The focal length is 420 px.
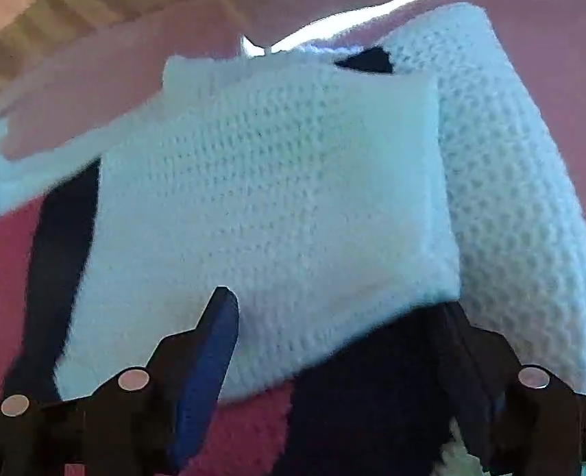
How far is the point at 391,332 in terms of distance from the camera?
0.11m

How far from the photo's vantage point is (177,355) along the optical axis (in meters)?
0.09

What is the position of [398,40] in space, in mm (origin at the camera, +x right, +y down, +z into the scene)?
(38, -72, 139)

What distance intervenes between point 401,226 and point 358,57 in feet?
0.23

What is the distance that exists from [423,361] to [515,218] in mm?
46

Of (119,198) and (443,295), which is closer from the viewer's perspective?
(443,295)

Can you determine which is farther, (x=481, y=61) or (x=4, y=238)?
(x=4, y=238)

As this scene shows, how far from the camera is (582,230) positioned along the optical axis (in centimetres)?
9.5

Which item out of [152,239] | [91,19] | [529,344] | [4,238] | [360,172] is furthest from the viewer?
[91,19]

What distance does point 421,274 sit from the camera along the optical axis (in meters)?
0.10

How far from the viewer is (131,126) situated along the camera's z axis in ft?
0.71

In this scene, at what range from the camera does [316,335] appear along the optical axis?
11.7 cm

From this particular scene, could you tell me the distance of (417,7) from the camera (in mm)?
186

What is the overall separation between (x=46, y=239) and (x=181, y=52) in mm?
140

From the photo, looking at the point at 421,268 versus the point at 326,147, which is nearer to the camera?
the point at 421,268

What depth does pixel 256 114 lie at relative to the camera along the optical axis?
14.5 centimetres

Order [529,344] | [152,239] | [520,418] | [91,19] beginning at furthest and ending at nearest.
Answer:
[91,19]
[152,239]
[529,344]
[520,418]

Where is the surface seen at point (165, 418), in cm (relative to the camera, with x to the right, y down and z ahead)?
(-2.5, 3.6, 7.5)

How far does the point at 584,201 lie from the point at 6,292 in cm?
27.4

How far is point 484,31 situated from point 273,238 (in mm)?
106

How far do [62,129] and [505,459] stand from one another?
31.2cm

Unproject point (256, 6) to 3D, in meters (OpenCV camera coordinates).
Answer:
(-0.020, -0.116, 0.191)

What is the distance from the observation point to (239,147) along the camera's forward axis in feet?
0.48
